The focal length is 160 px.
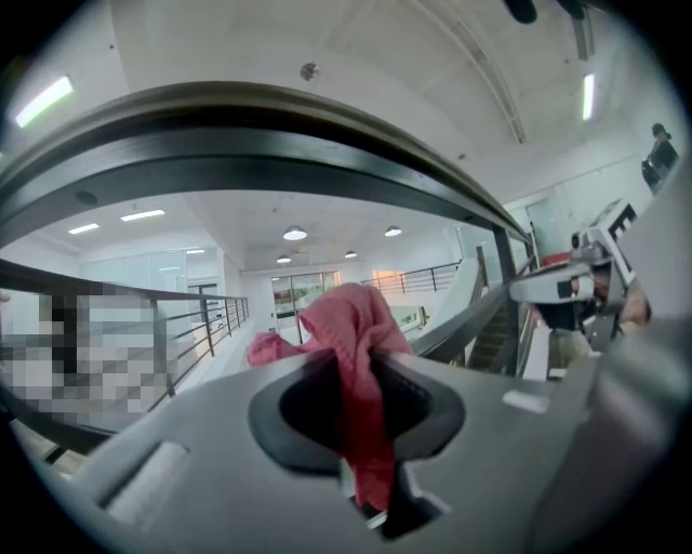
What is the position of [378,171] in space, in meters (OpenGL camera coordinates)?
(0.025, 0.079, -0.119)

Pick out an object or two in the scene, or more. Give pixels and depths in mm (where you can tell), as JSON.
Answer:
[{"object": "handrail", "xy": [271, 142], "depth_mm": 78}, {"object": "cloth", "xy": [357, 337]}]

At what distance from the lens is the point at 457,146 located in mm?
2176

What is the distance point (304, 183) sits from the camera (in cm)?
11.2

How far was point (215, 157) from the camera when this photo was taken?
0.067 meters

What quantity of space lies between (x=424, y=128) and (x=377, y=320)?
308.2cm

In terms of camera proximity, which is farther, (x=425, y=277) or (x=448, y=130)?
(x=425, y=277)

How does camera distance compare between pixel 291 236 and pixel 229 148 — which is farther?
pixel 291 236

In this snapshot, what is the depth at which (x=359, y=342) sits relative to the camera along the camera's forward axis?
0.103 m

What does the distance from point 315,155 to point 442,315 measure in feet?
9.894

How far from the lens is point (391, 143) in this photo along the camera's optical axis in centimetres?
11.3

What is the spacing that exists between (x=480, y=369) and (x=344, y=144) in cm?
374.6

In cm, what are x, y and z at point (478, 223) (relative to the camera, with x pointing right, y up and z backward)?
(26.9, 9.5, -27.6)

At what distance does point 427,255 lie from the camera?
5264mm

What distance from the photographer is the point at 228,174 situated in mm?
82

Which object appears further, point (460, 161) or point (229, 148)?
point (460, 161)

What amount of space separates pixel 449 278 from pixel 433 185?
17.775 ft

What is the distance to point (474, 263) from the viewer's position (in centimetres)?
336.8
